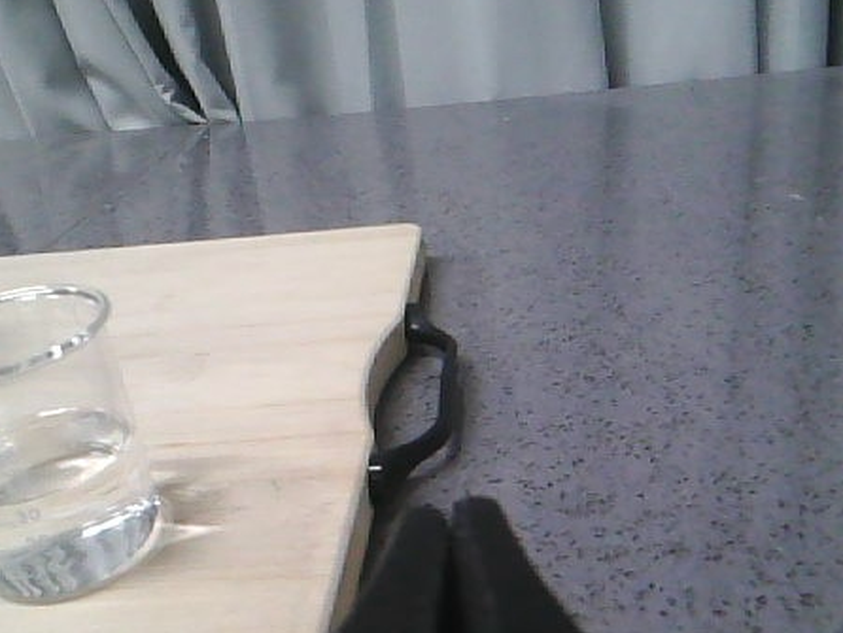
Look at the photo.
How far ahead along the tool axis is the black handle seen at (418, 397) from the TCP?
Around 0.188 m forward.
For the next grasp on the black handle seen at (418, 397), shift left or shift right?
Pretty sure it's left.
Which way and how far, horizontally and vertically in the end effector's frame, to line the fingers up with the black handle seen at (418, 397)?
It's 0.012 m left and 0.066 m down in the gripper's frame.
